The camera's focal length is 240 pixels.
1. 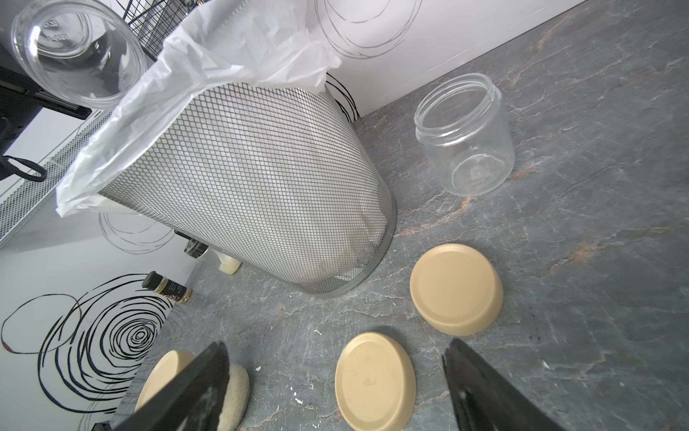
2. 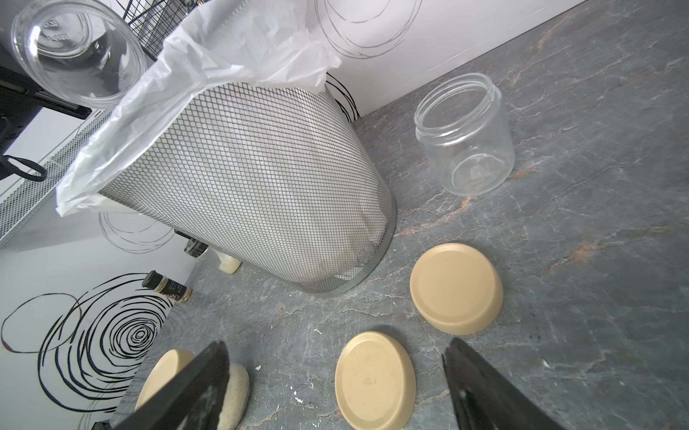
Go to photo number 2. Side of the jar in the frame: right.
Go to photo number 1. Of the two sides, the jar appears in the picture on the right.
